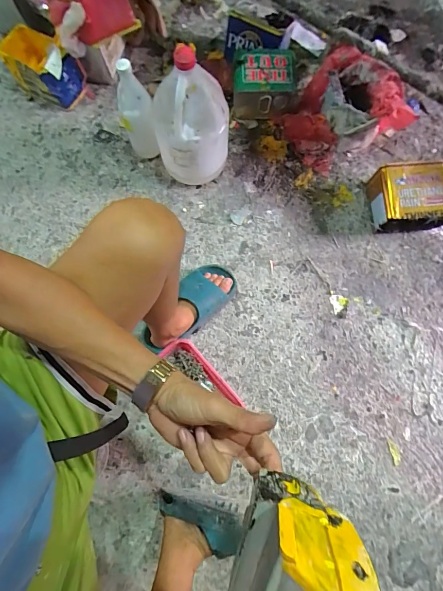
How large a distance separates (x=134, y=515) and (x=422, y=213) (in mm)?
943

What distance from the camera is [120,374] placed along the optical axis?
1.097ft

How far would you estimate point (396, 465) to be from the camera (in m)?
0.752

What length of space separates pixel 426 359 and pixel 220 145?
701 mm

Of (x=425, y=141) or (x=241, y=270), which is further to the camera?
(x=425, y=141)

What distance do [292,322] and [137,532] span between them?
565 mm

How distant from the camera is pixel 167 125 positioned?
72.1cm

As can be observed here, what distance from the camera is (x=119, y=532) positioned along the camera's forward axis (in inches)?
28.30

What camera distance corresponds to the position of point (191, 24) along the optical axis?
1010 millimetres

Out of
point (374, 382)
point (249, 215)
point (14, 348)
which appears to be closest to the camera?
point (14, 348)

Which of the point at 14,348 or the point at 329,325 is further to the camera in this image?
the point at 329,325

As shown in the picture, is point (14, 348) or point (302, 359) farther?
point (302, 359)

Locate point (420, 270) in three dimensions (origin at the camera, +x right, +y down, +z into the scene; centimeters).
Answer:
(51.6, -6.6, 85.9)

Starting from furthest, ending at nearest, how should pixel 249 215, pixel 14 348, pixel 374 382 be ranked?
1. pixel 249 215
2. pixel 374 382
3. pixel 14 348

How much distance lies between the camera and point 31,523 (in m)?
0.339

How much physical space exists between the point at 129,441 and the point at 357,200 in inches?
32.61

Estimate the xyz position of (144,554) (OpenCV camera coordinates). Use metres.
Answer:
(-0.159, 0.536, 0.713)

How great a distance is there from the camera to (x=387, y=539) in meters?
0.715

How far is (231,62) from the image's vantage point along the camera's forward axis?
93.0cm

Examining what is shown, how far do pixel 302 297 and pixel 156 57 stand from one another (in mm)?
795

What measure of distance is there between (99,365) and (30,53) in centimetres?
104.3

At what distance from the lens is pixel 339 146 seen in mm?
897

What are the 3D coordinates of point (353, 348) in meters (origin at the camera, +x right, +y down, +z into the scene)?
(0.320, 0.127, 0.809)
